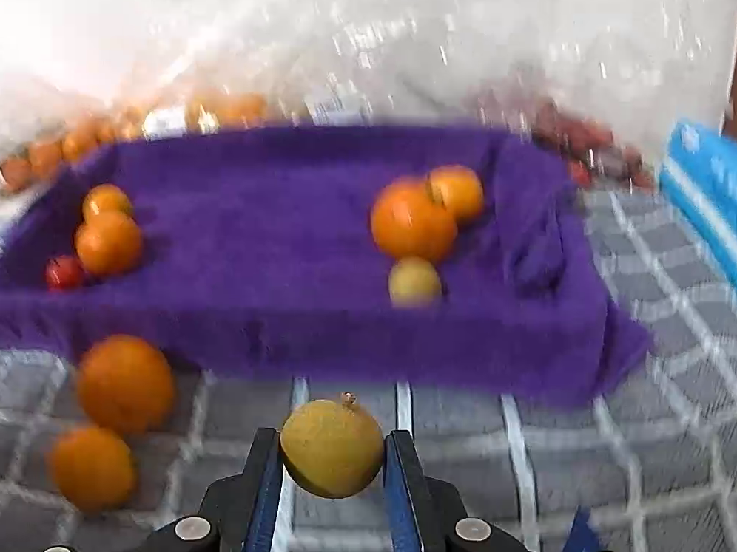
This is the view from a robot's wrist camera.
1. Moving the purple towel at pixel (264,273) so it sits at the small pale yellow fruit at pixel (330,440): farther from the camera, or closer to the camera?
Closer
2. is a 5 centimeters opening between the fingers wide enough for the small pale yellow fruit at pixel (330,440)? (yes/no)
Yes
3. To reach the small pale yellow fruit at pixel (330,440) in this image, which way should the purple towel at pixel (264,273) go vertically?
Down
